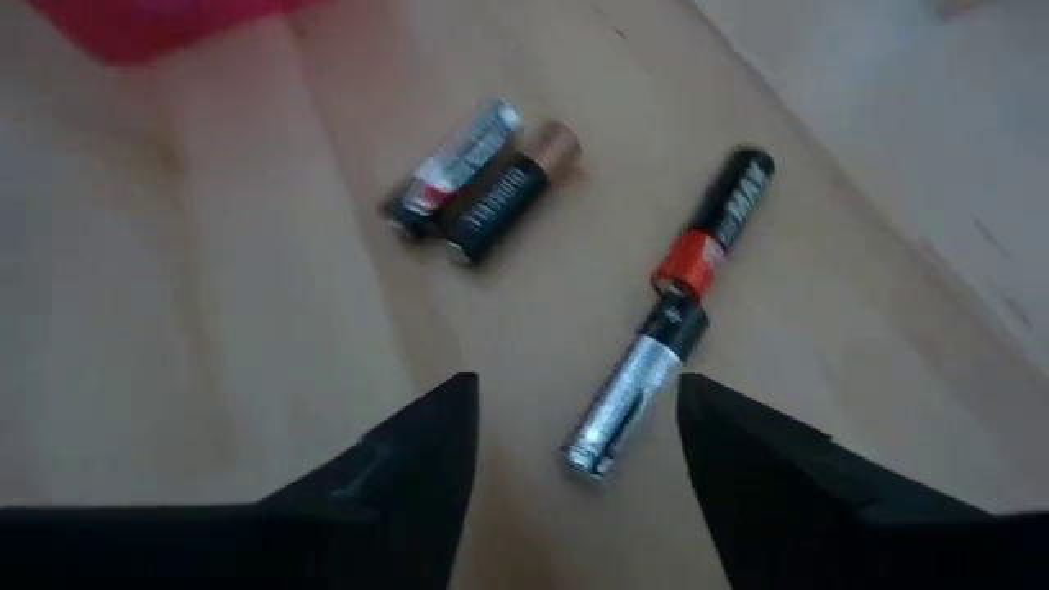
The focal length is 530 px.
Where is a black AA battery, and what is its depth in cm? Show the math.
Location: (548, 156)
Edge pixels: (453, 259), (570, 131)
Apparent size = √((570 − 453)² + (259 − 131)²) = 173 px
True size ≈ 5.2 cm
Distance = focal length × true size / apparent size = 530 × 5.2 / 173 = 15.9 cm
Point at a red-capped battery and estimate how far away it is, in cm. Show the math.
Location: (682, 276)
Edge pixels: (697, 212), (736, 237)
Apparent size = √((736 − 697)² + (237 − 212)²) = 46 px
True size ≈ 1.2 cm
Distance = focal length × true size / apparent size = 530 × 1.2 / 46 = 13.8 cm
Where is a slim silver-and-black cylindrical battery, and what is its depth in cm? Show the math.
Location: (676, 325)
Edge pixels: (578, 473), (692, 301)
Apparent size = √((692 − 578)² + (473 − 301)²) = 206 px
True size ≈ 5.0 cm
Distance = focal length × true size / apparent size = 530 × 5.0 / 206 = 12.9 cm
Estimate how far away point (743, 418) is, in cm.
7.9
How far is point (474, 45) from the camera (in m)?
0.19
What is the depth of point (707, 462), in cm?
8.9
